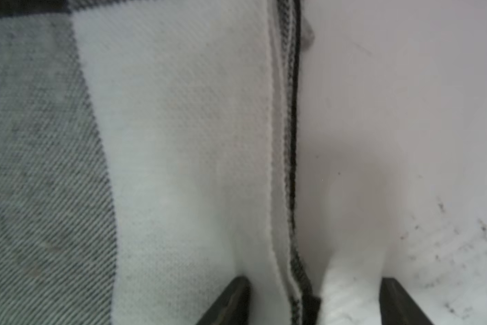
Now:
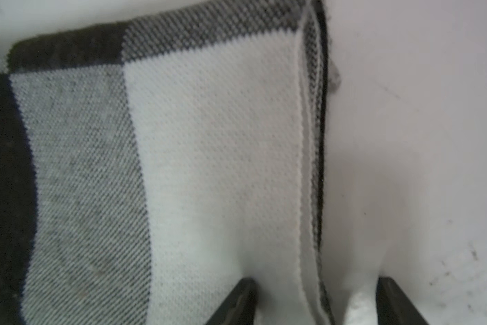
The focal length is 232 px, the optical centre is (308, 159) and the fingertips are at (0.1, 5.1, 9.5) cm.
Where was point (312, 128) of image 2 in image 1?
[284, 84]
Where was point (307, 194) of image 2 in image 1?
[280, 151]
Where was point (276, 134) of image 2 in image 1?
[245, 88]
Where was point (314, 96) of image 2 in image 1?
[286, 53]
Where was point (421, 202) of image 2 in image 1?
[392, 161]
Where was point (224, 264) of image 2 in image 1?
[200, 231]
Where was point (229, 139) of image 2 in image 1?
[195, 96]
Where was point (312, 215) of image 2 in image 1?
[285, 172]
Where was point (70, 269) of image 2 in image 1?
[18, 247]
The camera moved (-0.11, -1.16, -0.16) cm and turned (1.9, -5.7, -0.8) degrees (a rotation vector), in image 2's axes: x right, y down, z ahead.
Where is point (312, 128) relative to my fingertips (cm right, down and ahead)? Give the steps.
In image 1: (284, 84)
Lens distortion: small
With the camera's turn undone = (284, 84) rotated by (-1.9, 5.7, 0.8) degrees = (308, 93)
Disparity in y = 93 - 128 = -35 px
Pixels from centre = 93 - 159 = -66 px
Depth = (focal length · move down - pixels from centre · move ahead) / disparity = (232 · (-1.16) - (-66) · (-0.16)) / (-35) = (-269.12 - 10.56) / (-35) = -279.68 / (-35) = 8.0 cm
Right of the camera = (x - centre x) · depth / focal length = (312 - 308) · 8.0 / 232 = 0.1 cm
Down from the camera = (y - centre y) · depth / focal length = (128 - 159) · 8.0 / 232 = -1.1 cm
From the fingertips = (right, down, depth) - fingertips = (0.1, -1.1, 8.0) - (0.1, 5.1, 9.5) = (0.0, -6.2, -1.5) cm
Between the fingers? no
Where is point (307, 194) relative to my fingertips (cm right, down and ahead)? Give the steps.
In image 1: (280, 151)
Lens distortion: small
With the camera's turn undone = (280, 151) rotated by (-1.9, 5.7, 0.8) degrees = (303, 159)
Disparity in y = 159 - 194 = -35 px
Pixels from centre = 159 - 159 = 0 px
Depth = (focal length · move down - pixels from centre · move ahead) / disparity = (232 · (-1.16) - 0 · (-0.16)) / (-35) = (-269.12 - 0) / (-35) = -269.12 / (-35) = 7.7 cm
Right of the camera = (x - centre x) · depth / focal length = (307 - 308) · 7.7 / 232 = 0.0 cm
Down from the camera = (y - centre y) · depth / focal length = (194 - 159) · 7.7 / 232 = 1.2 cm
From the fingertips = (right, down, depth) - fingertips = (0.0, 1.2, 7.7) - (0.1, 5.1, 9.5) = (-0.1, -3.9, -1.8) cm
Between the fingers? no
